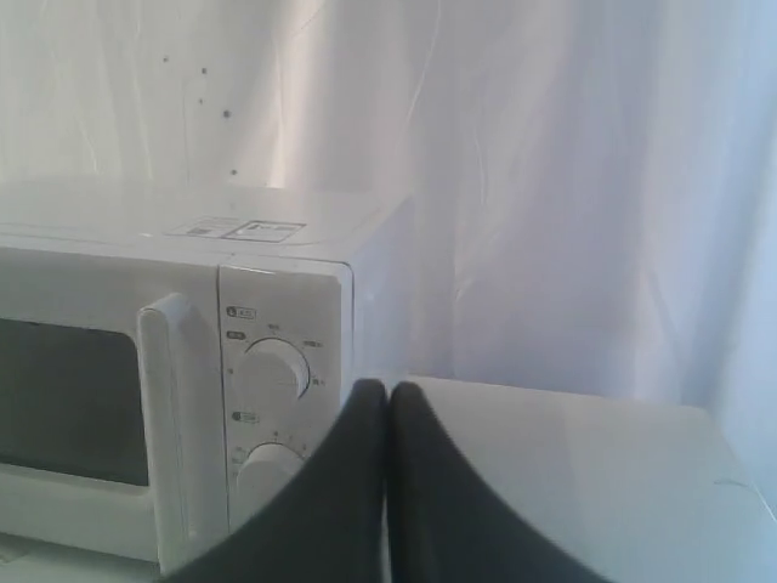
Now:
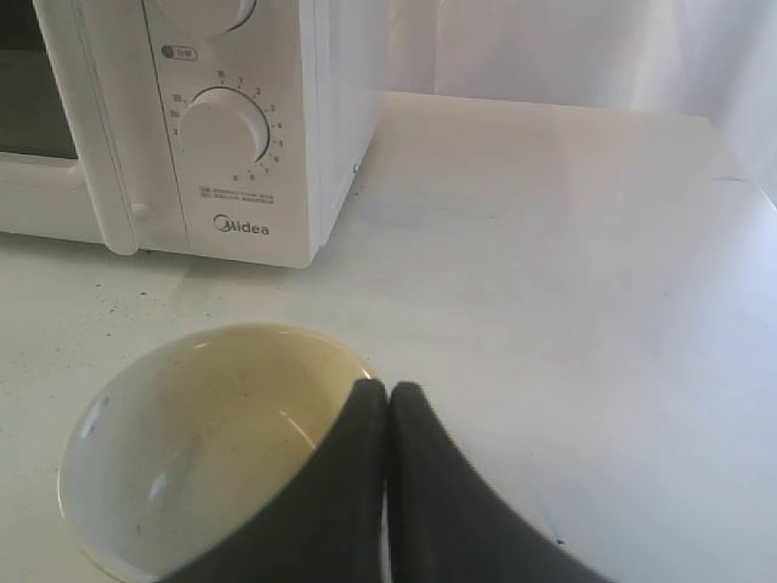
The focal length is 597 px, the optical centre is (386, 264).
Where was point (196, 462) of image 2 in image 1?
out of view
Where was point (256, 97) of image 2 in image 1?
[303, 452]
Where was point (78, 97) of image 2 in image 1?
[162, 451]
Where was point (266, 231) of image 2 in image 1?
hidden
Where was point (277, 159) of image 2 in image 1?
hidden
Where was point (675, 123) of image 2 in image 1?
[675, 414]
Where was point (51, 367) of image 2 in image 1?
out of view
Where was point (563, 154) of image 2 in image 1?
[572, 449]
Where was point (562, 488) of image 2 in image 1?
out of view
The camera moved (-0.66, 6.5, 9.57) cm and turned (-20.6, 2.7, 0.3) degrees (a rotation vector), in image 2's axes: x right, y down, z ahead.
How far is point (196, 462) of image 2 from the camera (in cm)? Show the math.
Same point in image 1: out of view, so can't triangulate
Estimated depth ≈ 30.3 cm
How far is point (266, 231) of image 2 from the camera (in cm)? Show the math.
Same point in image 1: hidden, so can't triangulate
Estimated depth ≈ 38.8 cm
